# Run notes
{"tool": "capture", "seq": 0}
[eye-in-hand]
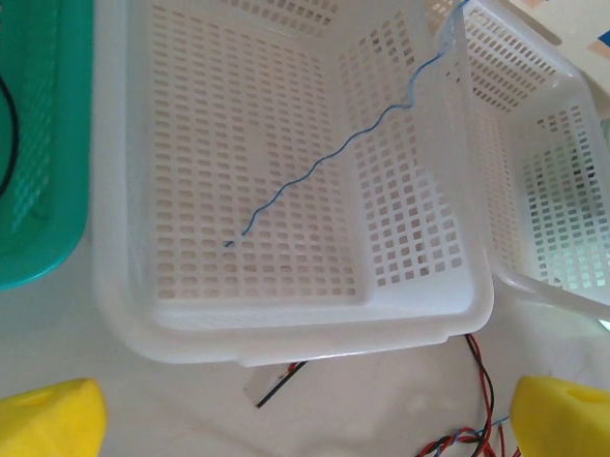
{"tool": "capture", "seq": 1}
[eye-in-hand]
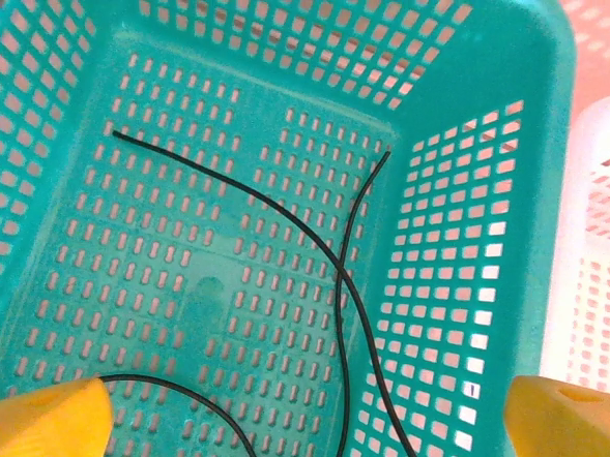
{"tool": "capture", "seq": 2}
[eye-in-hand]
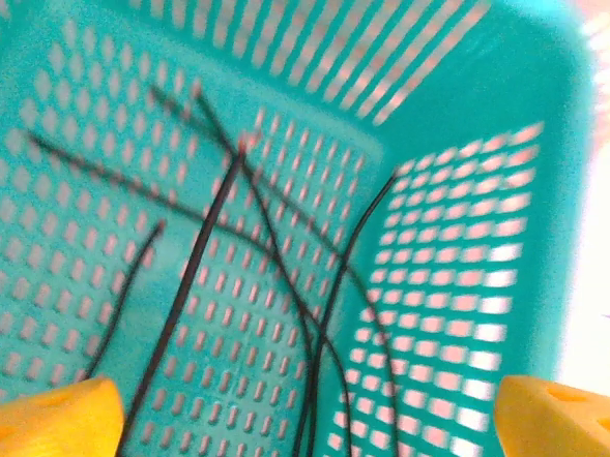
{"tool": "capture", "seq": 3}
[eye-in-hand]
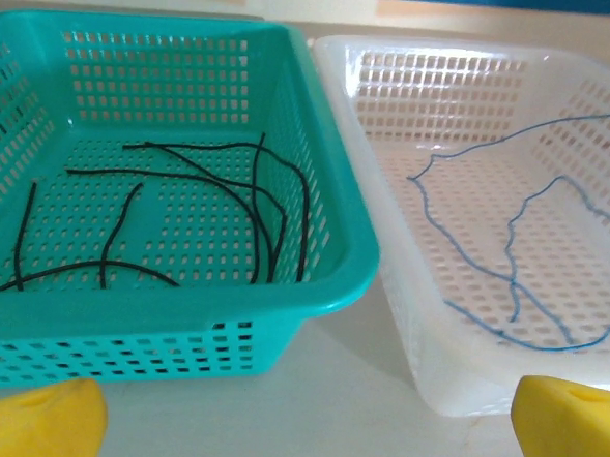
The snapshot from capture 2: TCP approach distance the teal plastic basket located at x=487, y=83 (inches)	5
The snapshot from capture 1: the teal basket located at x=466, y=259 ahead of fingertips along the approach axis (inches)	4
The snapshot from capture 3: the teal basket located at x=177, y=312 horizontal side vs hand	left
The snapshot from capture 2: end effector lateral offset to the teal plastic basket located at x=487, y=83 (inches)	right by 3
